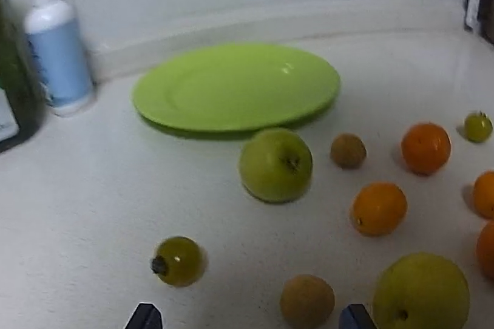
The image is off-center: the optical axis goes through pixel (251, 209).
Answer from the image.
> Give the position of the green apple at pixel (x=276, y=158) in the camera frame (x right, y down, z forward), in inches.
(0.7, -1.4, 9.3)
